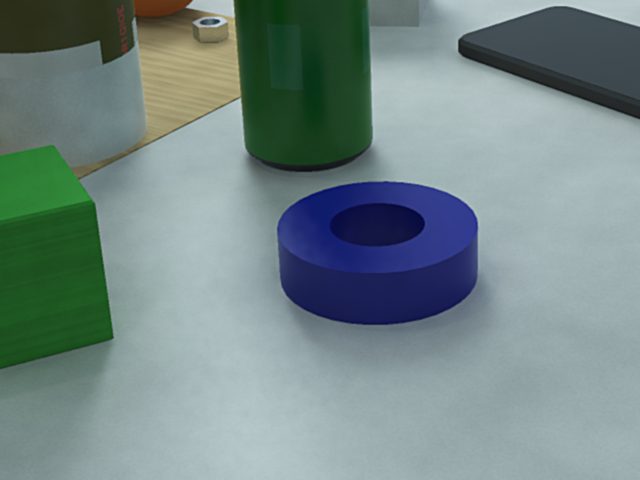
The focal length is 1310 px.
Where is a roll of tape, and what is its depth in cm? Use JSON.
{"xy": [382, 272], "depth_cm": 40.9}
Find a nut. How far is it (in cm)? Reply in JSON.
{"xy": [210, 29], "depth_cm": 66.1}
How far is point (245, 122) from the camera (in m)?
0.53
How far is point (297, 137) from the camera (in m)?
0.51
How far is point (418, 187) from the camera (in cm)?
46.2
